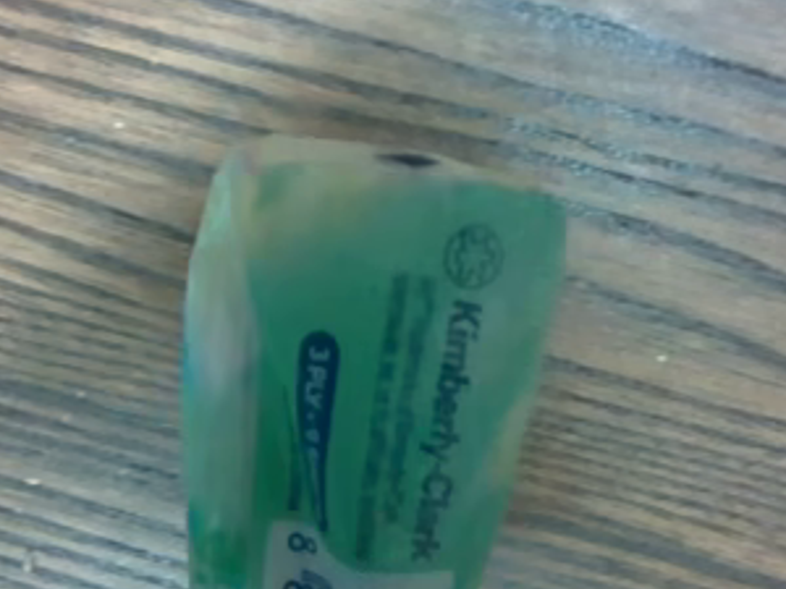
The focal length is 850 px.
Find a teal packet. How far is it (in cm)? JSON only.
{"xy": [375, 255], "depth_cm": 6.0}
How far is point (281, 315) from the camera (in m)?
0.06
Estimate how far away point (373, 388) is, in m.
0.06
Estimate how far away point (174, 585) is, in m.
0.12
